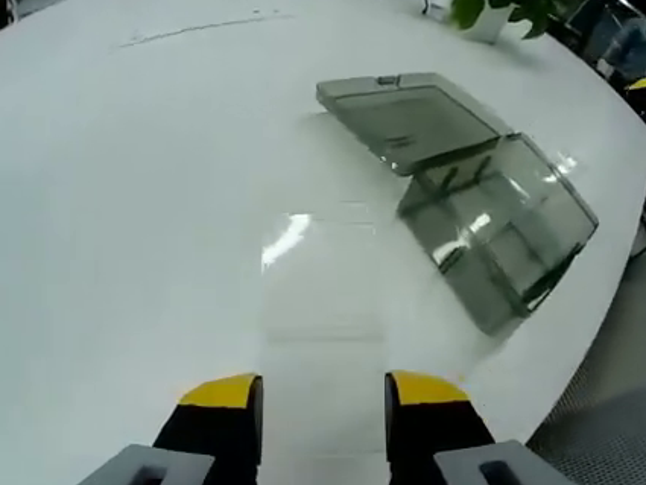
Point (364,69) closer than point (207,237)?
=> no
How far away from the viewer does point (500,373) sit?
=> 17.2 centimetres
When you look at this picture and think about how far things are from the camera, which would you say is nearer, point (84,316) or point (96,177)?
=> point (84,316)
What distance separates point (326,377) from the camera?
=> 15.6 centimetres
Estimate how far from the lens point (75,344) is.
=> 13.4 centimetres
